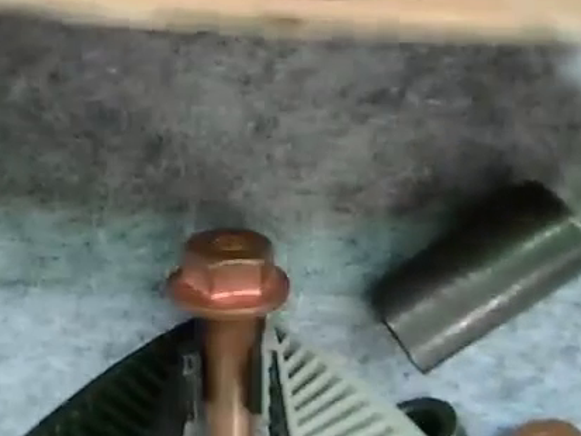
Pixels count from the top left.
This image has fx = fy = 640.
**Compute the depth of point [270, 117] in camera coordinates. (Unit: centimetres) Answer in a sentence.**
The range from the camera to point [270, 117] is 10.1cm.

**If I'm looking through this camera, how far away is point [367, 377] in centimetres? Answer in a sentence.**
The range from the camera to point [367, 377] is 11.9cm.

**Is point [41, 327] in excess of 6cm from the lens?**
yes

**In this photo, does point [228, 103] lie less than 20cm from the point the shot was taken from?**
yes

